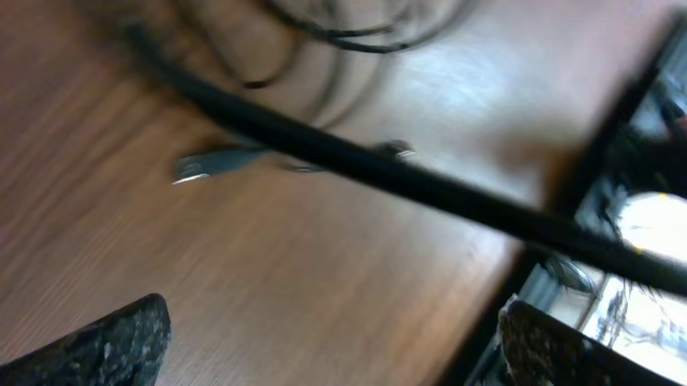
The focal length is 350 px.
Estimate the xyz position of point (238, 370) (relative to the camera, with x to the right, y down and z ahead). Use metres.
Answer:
(-0.071, 0.119, 0.233)

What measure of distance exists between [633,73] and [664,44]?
2.09 inches

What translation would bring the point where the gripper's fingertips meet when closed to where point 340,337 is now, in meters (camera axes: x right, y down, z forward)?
(-0.002, 0.076, 0.171)

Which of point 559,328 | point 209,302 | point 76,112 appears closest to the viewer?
point 559,328

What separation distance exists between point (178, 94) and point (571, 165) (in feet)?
1.209

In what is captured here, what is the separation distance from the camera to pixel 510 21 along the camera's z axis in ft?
0.931

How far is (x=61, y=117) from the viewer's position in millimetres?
166

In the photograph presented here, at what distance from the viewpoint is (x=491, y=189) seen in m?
0.310

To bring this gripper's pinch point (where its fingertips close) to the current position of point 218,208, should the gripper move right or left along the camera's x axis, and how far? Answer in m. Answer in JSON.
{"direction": "left", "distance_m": 0.074}

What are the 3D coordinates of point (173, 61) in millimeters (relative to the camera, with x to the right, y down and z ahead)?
(-90, -70, 182)

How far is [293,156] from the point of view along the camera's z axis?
22.2 cm

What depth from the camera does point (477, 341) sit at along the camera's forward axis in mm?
332

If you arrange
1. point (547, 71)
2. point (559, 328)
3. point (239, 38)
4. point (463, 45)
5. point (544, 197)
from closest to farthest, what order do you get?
1. point (559, 328)
2. point (239, 38)
3. point (463, 45)
4. point (547, 71)
5. point (544, 197)

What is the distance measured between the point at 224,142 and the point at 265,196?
4.1 centimetres

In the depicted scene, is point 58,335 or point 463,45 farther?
point 463,45

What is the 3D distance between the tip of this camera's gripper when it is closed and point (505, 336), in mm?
46

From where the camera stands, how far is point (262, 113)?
0.208m

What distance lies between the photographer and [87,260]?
0.182 m

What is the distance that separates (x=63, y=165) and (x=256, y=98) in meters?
0.102

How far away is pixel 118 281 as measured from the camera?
0.623ft

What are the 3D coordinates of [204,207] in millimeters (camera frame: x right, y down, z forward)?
(-82, 8, 204)

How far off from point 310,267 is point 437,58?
17.9 cm

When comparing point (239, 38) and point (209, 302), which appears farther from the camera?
point (209, 302)

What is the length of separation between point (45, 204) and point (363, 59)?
195 millimetres

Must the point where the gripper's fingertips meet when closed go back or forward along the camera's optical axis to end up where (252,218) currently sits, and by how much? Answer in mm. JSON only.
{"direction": "forward", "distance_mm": 122}

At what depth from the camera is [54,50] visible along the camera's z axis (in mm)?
160

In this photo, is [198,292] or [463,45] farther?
[463,45]
